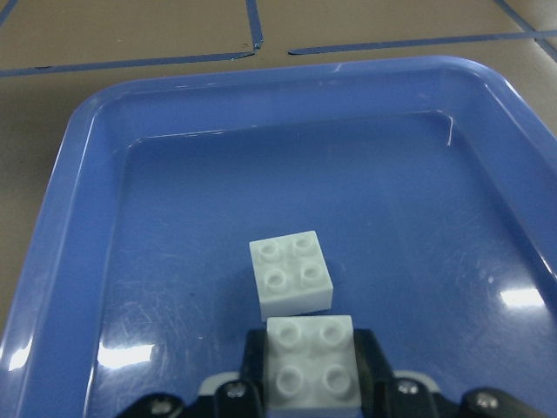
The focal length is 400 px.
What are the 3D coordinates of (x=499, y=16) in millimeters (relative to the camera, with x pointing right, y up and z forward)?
(204, 179, 376)

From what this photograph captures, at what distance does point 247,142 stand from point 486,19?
27.1 cm

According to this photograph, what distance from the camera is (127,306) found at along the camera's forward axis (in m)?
0.19

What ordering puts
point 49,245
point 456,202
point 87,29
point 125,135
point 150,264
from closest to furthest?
point 49,245 → point 150,264 → point 456,202 → point 125,135 → point 87,29

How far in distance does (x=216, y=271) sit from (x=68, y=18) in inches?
12.91

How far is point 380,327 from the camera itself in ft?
0.61

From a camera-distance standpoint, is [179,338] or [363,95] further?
[363,95]

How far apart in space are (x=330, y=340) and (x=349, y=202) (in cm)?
10.2

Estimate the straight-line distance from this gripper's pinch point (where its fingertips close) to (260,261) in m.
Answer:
0.05

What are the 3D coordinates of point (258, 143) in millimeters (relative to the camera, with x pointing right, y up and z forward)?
(-14, 43, 266)

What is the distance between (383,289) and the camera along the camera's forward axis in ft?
0.65

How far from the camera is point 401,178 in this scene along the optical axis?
244mm

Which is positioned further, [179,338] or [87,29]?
[87,29]

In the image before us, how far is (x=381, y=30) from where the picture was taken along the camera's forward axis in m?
0.36

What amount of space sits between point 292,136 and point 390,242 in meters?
0.10

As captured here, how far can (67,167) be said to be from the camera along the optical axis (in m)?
0.21

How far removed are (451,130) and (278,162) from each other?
118 millimetres

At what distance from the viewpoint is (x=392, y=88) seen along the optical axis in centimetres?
27.0

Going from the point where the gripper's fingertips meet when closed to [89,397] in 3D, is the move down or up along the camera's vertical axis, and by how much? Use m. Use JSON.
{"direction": "down", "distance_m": 0.021}

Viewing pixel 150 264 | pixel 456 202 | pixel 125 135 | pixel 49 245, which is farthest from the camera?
pixel 125 135

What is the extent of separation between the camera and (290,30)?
0.37 meters

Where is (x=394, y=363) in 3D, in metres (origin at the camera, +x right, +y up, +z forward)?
(0.049, -0.067, 0.175)

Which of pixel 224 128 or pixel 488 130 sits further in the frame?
pixel 224 128

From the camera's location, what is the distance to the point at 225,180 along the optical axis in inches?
9.67

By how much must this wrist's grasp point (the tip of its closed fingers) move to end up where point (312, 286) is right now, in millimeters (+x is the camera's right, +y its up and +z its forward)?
(2, 24, 16)

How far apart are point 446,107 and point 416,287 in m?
0.14

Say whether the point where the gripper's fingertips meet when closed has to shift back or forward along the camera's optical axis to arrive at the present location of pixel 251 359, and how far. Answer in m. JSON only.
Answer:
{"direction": "back", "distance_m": 0.027}
